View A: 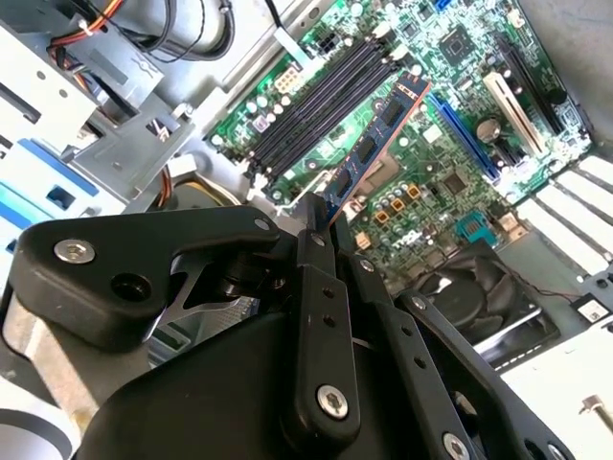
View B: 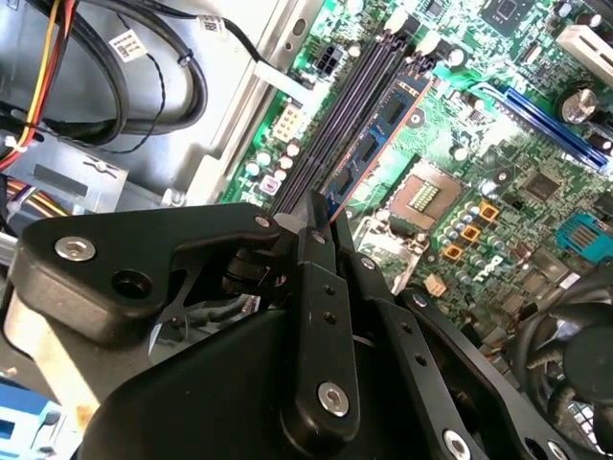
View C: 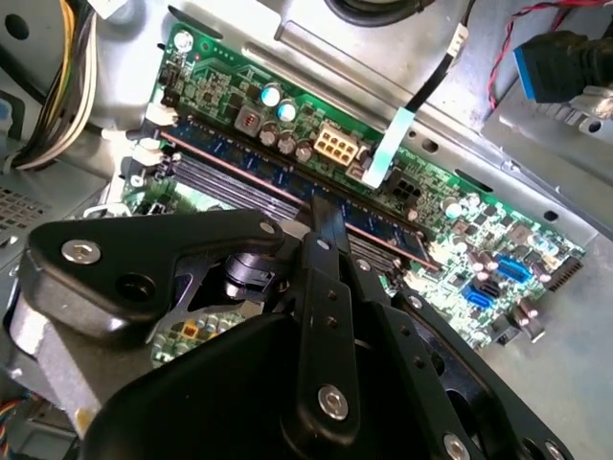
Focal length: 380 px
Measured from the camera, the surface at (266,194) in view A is 350 millimeters away.
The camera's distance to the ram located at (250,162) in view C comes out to 165 millimeters.
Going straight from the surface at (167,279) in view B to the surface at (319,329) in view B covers 32 millimeters.
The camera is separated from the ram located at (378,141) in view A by 140 millimeters.
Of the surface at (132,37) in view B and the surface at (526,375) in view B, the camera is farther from the surface at (526,375) in view B.
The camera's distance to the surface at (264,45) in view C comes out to 171 millimeters.
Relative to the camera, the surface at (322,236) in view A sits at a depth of 127 millimeters.
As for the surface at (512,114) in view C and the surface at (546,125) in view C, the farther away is the surface at (512,114) in view C.
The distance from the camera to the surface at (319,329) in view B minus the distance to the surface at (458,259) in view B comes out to -205 millimeters.
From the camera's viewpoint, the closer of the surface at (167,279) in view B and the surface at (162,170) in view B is the surface at (167,279) in view B.
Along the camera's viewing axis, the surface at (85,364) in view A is 63 millimeters out.
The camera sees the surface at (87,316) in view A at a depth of 64 millimeters.
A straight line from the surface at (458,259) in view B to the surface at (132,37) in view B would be 256 millimeters long.
